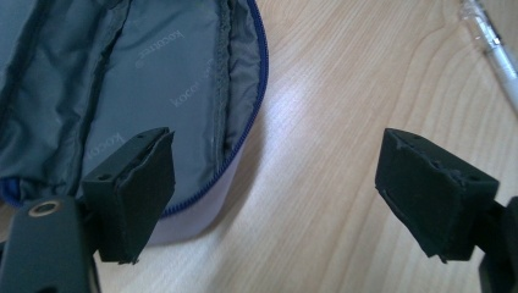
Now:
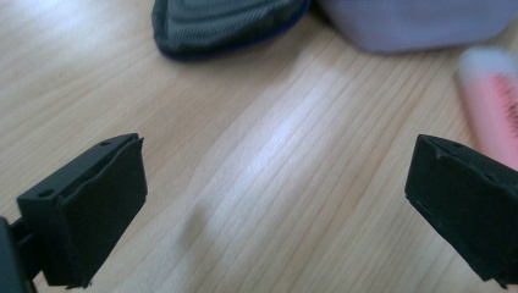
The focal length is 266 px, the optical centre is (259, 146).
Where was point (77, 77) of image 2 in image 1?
out of view
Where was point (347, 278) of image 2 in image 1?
out of view
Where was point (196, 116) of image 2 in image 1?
out of view
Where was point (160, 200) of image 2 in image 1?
out of view
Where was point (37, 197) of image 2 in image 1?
on the gripper
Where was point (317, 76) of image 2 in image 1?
out of view
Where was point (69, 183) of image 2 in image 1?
on the gripper
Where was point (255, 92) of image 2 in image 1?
out of view
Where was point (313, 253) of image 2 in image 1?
out of view
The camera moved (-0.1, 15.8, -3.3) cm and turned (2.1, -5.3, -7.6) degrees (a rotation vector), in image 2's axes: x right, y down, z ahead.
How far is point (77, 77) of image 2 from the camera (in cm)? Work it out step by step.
Match in image 1: out of view, so can't triangulate
Estimated depth ≈ 16.6 cm
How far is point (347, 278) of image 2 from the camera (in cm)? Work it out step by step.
Match in image 1: out of view, so can't triangulate
Estimated depth ≈ 11.3 cm
